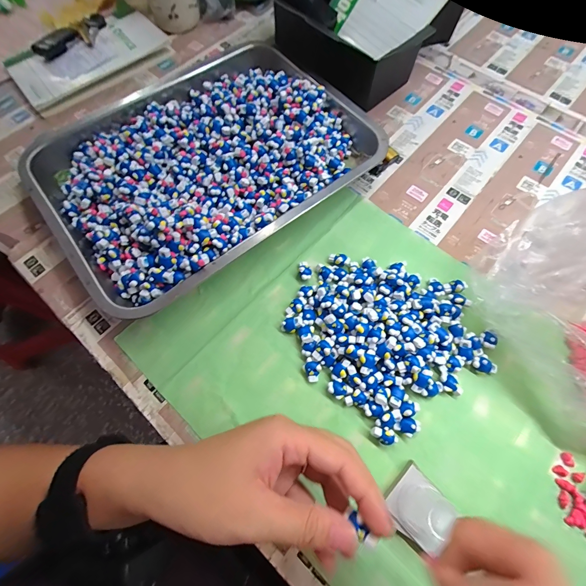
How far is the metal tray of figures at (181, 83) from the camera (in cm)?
34.6
